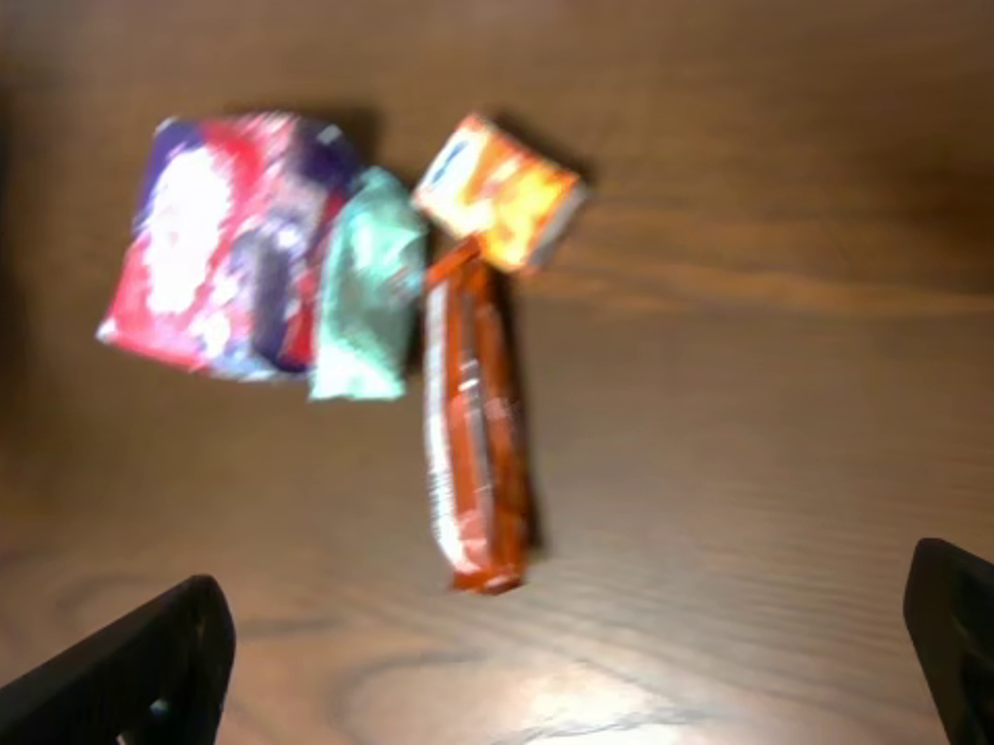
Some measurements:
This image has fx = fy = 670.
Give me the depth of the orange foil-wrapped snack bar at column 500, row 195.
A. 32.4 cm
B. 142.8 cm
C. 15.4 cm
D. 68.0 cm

A. 32.4 cm

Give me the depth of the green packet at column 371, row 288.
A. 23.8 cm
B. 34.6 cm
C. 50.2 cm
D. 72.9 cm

B. 34.6 cm

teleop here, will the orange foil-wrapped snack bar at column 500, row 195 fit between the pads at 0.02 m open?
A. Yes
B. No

B. No

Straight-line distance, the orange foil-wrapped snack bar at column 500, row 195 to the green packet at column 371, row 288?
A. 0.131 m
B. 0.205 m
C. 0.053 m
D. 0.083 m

D. 0.083 m

